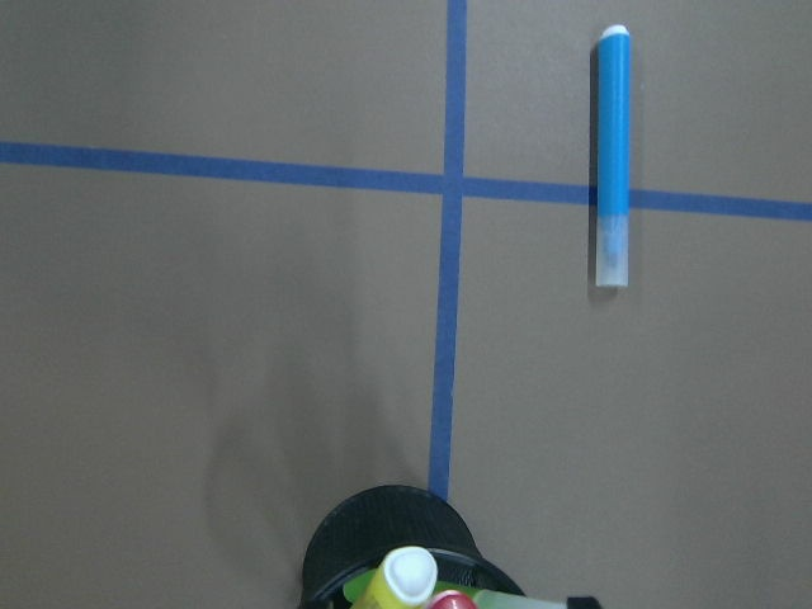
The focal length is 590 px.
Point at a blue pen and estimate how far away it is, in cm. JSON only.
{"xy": [615, 41], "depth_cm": 28.8}
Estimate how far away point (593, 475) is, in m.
0.288
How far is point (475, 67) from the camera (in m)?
0.292
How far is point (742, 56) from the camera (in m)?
0.307
